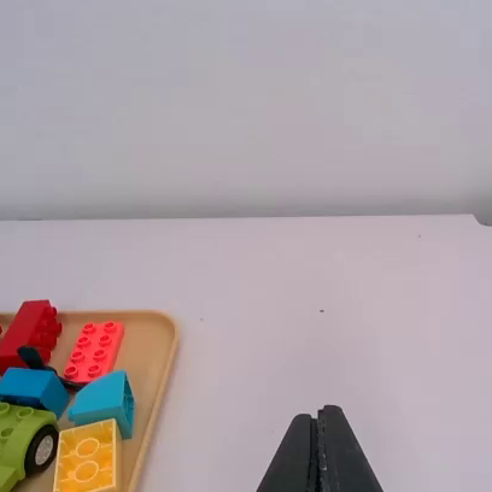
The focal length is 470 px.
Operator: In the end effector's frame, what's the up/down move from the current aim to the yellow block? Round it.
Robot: 15 cm down
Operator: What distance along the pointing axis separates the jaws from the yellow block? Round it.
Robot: 12 cm
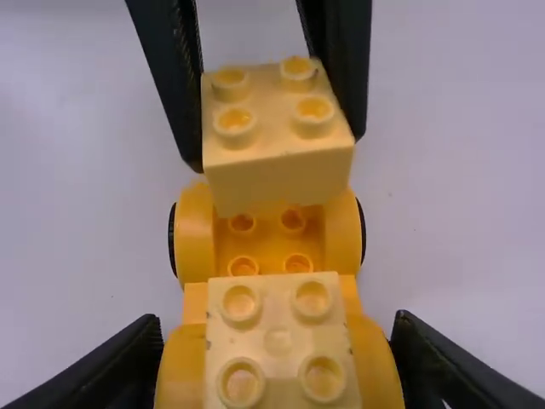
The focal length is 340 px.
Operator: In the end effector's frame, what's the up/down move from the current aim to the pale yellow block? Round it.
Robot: 6 cm up
